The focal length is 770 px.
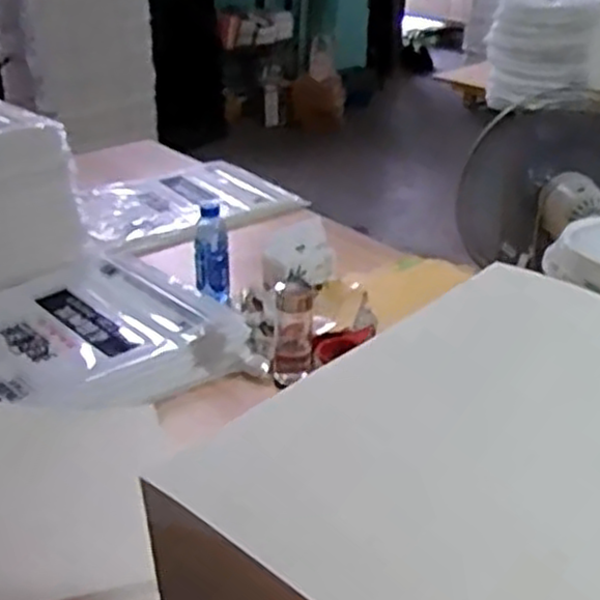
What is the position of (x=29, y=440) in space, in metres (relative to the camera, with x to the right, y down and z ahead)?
(-0.426, 0.222, 1.186)

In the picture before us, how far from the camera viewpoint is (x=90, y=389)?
4.199ft

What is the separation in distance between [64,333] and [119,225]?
22.24 inches

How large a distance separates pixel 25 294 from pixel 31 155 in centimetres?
27.0

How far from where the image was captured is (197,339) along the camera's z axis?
4.694 ft

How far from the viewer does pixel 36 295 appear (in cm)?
154.9

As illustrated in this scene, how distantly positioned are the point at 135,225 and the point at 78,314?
48.1 centimetres

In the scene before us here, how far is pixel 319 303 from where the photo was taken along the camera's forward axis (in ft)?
5.39

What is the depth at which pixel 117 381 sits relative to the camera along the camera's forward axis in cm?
130.7

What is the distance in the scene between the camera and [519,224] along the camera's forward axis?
1.70 metres

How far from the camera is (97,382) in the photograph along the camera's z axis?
1.29 meters

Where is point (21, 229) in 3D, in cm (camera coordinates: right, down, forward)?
(-56.7, -14.0, 157.5)

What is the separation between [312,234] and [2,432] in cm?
80.1

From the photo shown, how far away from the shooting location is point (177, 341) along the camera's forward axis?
4.556 feet

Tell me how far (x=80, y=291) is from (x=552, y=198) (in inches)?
39.45

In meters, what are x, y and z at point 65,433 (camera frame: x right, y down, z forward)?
(-0.381, 0.218, 1.227)

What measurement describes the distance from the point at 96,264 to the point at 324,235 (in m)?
0.49

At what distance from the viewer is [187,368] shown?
1.37m
